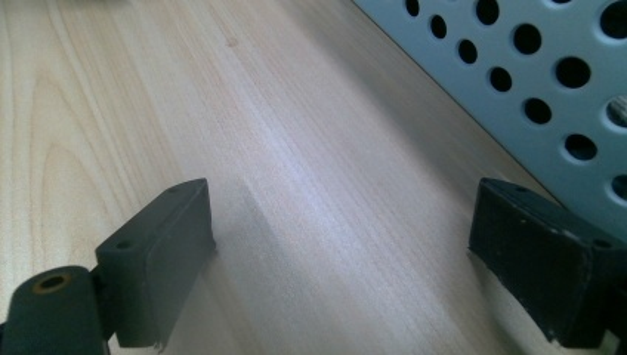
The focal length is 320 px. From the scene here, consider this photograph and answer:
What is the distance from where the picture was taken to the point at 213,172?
0.378 ft

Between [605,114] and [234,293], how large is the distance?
10.9cm

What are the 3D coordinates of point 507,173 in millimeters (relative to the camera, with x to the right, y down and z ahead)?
(68, -1, 111)

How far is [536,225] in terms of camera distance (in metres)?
0.067

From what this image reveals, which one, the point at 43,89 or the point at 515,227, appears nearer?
the point at 515,227

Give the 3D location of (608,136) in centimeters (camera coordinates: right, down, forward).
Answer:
(7.4, -1.0, 8.0)

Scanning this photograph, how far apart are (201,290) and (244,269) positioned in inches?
0.54

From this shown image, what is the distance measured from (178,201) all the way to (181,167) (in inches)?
1.73

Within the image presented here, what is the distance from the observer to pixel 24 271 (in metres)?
0.098

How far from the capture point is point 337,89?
0.434 feet

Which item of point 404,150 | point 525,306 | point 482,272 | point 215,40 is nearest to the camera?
point 525,306

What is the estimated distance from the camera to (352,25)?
15.1cm

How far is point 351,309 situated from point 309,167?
4.9 centimetres

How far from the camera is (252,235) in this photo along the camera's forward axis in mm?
104

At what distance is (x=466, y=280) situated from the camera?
0.312ft

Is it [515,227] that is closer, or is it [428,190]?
[515,227]

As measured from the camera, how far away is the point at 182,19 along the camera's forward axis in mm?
157

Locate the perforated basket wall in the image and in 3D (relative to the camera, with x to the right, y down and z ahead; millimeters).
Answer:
(533, 89), at (64, -26, 93)
